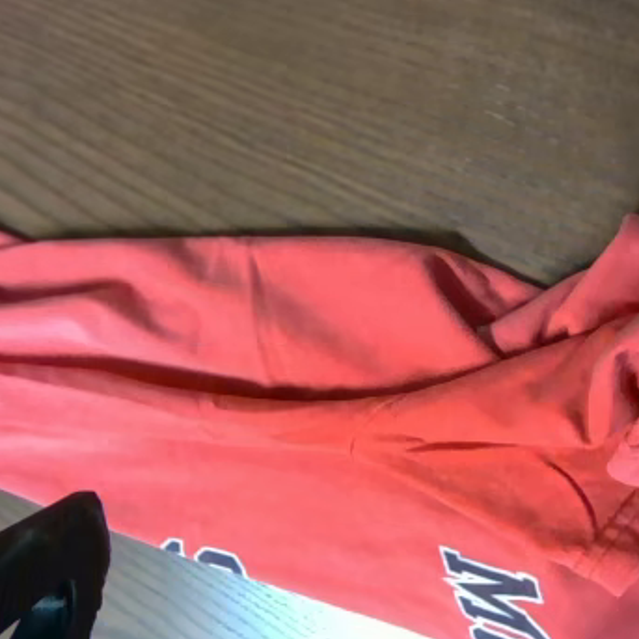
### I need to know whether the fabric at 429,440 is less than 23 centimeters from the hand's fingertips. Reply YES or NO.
YES.

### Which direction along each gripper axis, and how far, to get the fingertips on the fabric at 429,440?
Right by 1.1 centimeters, then down by 8.3 centimeters, then forward by 14.0 centimeters.

